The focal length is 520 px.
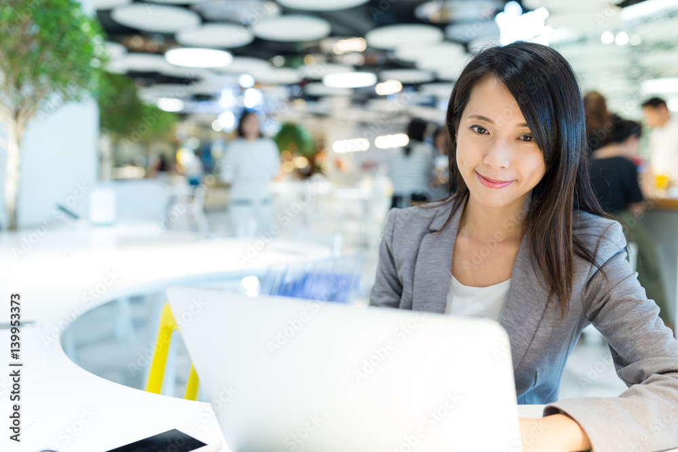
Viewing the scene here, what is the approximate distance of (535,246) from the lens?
1117 mm

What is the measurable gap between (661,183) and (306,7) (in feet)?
12.8

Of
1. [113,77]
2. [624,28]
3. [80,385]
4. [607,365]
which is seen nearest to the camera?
[80,385]

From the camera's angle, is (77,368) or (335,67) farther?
(335,67)

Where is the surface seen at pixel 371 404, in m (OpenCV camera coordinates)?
(0.03, 0.17, 0.50)

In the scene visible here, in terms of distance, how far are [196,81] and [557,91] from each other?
12.7m

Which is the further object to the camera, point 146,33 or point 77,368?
point 146,33

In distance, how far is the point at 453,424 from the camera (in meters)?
0.48

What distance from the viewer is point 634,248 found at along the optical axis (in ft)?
10.4

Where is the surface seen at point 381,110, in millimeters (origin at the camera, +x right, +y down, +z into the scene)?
(1294, -3541, 15859)

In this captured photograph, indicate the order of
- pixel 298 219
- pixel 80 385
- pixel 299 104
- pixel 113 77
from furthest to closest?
pixel 299 104
pixel 298 219
pixel 113 77
pixel 80 385

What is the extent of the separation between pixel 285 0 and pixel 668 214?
4099mm

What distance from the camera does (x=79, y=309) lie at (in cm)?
137

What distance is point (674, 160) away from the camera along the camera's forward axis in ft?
14.3

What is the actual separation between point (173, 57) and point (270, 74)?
10.3ft

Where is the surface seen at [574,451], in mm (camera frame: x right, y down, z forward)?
(317, 304, 698)

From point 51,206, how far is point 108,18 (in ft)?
19.0

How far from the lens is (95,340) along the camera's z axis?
127 inches

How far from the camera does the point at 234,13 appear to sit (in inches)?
285

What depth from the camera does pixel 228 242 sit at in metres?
2.50

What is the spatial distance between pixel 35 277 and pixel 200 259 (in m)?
0.59

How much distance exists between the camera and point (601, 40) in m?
5.97

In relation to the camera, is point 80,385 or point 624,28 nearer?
point 80,385
